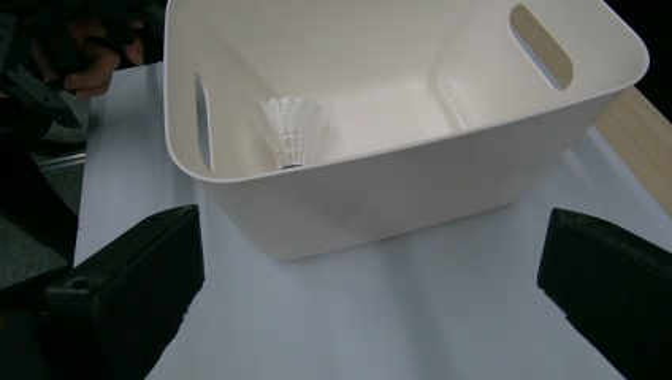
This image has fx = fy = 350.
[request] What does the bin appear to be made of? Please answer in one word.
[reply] Plastic
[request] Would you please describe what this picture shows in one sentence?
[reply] A white bin with a shuttlecock inside stands on a pale surface, with two black gripper fingers in the foreground and part of a person's hand at the upper left.
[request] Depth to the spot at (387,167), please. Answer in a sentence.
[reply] It's roughly 17.4 centimetres from the lens.
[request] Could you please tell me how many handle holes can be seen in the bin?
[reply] Two handle holes.
